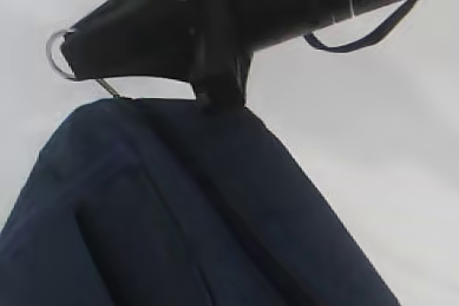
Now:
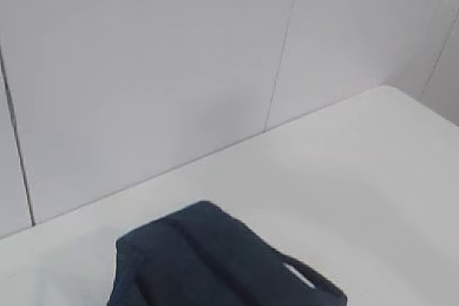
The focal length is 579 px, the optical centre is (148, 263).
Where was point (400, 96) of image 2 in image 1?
out of view
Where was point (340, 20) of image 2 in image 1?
out of view
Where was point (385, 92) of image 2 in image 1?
out of view
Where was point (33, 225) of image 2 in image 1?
out of view
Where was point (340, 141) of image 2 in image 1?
out of view
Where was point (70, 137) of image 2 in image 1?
out of view
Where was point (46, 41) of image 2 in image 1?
out of view
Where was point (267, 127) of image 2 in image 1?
out of view
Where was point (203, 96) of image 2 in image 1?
out of view
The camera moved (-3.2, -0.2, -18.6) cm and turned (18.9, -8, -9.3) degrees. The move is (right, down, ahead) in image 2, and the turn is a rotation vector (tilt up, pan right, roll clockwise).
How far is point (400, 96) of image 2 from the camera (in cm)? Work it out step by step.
In image 1: out of view, so can't triangulate
Estimated depth: about 98.6 cm
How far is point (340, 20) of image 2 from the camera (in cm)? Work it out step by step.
In image 1: out of view, so can't triangulate
Estimated depth: about 82.8 cm
